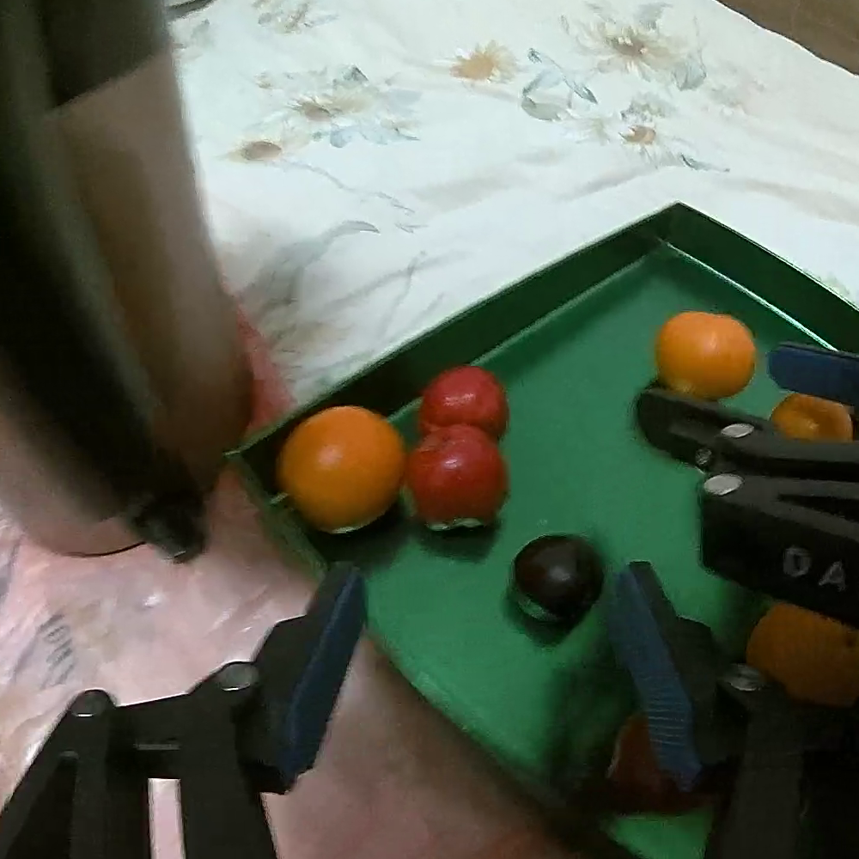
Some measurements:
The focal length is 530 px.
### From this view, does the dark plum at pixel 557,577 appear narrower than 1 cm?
nope

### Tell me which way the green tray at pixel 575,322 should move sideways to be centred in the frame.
left

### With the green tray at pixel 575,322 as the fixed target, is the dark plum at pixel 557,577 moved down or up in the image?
up

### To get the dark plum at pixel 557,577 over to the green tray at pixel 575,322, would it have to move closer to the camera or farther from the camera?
farther

